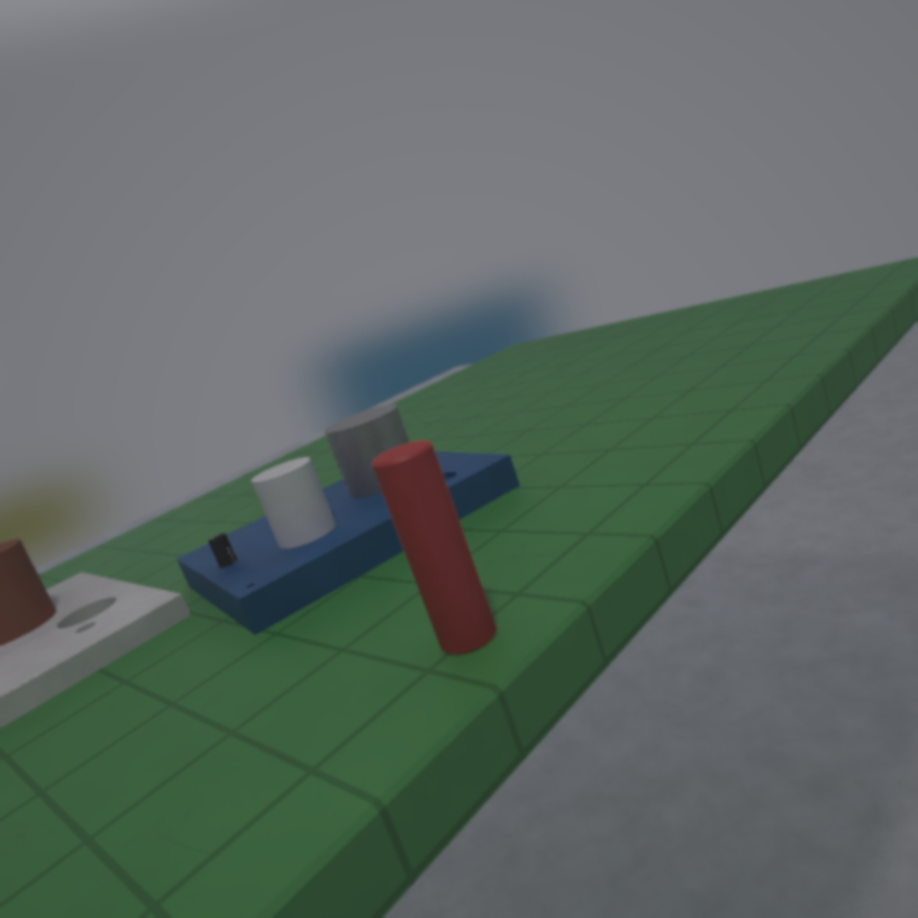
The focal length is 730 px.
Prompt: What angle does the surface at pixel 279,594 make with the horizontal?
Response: 90°.

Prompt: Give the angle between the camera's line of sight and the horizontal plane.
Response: 14°.

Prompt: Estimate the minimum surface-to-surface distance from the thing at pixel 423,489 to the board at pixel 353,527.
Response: 10.0 cm.

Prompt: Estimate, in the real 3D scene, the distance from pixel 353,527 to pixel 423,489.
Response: 14.6 cm.

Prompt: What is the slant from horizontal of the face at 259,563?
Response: 0°.

